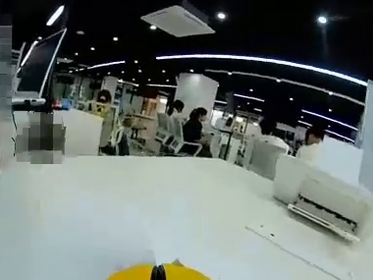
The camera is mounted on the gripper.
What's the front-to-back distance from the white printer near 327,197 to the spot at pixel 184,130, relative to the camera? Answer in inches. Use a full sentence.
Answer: Seen from the camera, the spot at pixel 184,130 lies further off than the white printer near 327,197 by about 105.1 inches.
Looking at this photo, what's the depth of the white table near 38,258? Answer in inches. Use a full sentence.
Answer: The camera sees the white table near 38,258 at a depth of 5.8 inches.
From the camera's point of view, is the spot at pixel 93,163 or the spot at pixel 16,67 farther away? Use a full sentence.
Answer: Ranking the spot at pixel 16,67 and the spot at pixel 93,163 by depth, the farther comes out as the spot at pixel 16,67.
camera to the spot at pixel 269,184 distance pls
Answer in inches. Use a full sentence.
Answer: The spot at pixel 269,184 is at a depth of 32.0 inches.
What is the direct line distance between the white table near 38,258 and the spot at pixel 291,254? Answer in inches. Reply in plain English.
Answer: Straight-line distance, the white table near 38,258 to the spot at pixel 291,254: 15.2 inches.
